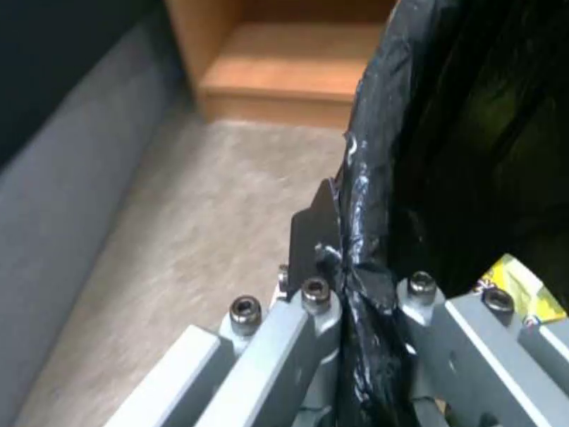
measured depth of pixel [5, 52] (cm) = 36.5
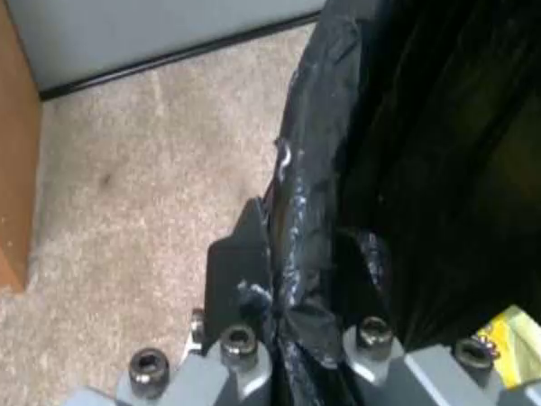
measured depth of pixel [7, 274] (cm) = 44.9
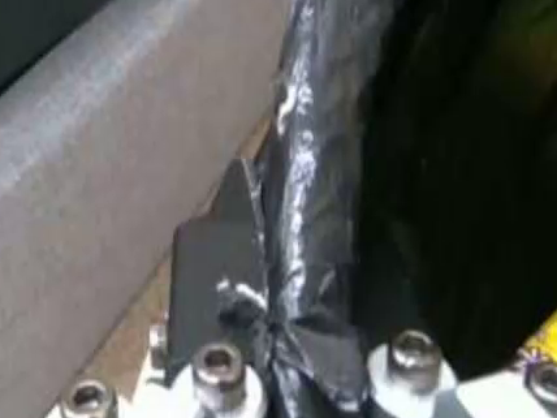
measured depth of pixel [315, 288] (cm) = 11.0
